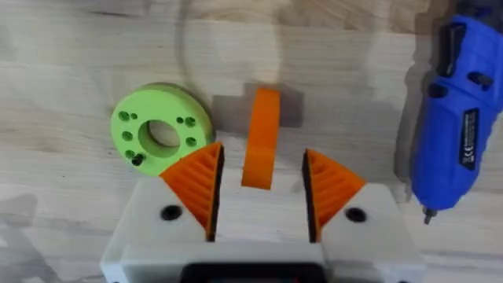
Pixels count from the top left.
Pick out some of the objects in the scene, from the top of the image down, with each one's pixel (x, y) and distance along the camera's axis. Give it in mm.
1. blue rotary tool: [464, 102], 198 mm
2. green plastic ring: [170, 104], 238 mm
3. orange plastic block: [259, 160], 188 mm

